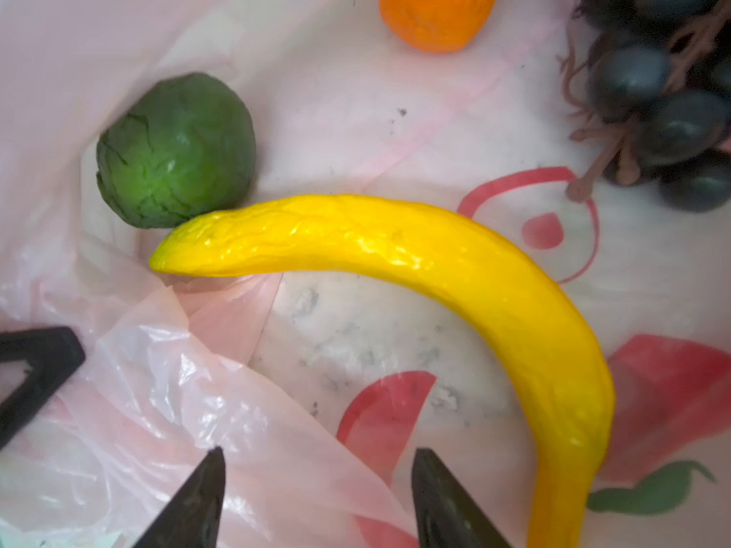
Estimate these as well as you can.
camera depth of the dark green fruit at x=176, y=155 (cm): 12.6
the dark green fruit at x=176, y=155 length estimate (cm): 6.6
